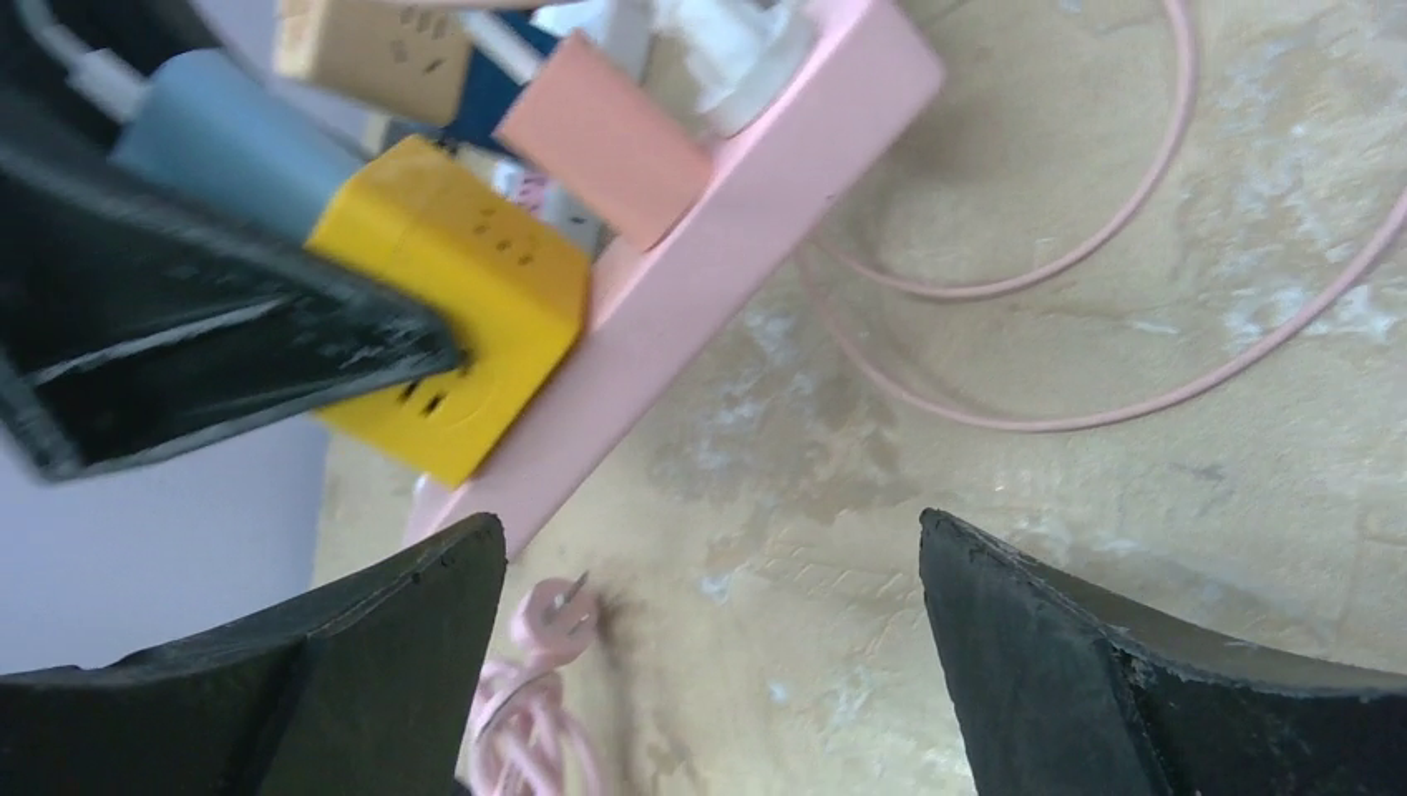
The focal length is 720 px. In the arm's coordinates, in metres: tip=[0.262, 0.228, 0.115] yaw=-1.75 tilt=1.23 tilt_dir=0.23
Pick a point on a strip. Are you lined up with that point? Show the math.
Strip: at (730, 216)
Spot straight below the gripper: (960, 545)
Error right in the image ≈ 0.004 m
Error up in the image ≈ 0.072 m
Image right, in the arm's axes = (cos(yaw), sin(yaw)) = (cos(-1.75), sin(-1.75)) = (-0.178, -0.984)
Image up, in the arm's axes = (-sin(yaw), cos(yaw)) = (0.984, -0.178)
Move = error right · image right + error up · image up = 0.004 · (-0.178, -0.984) + 0.072 · (0.984, -0.178) = (0.070, -0.017) m
New position = tip + move = (0.262, 0.228) + (0.070, -0.017) = (0.332, 0.211) m
Distance to move = √(0.070² + (-0.017)²) = 0.072 m
Lined up (within 0.02 m)? 0.072 ≥ 0.02, so no
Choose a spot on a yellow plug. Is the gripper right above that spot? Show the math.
Yellow plug: at (457, 299)
Spot straight below the gripper: (960, 545)
Error right in the image ≈ -0.037 m
Error up in the image ≈ 0.052 m
Image right, in the arm's axes = (cos(yaw), sin(yaw)) = (cos(-1.75), sin(-1.75)) = (-0.178, -0.984)
Image up, in the arm's axes = (-sin(yaw), cos(yaw)) = (0.984, -0.178)
Move = error right · image right + error up · image up = -0.037 · (-0.178, -0.984) + 0.052 · (0.984, -0.178) = (0.058, 0.027) m
New position = tip + move = (0.262, 0.228) + (0.058, 0.027) = (0.320, 0.255) m
Distance to move = √(0.058² + 0.027²) = 0.064 m
Lined up (within 0.02 m)? 0.064 ≥ 0.02, so no
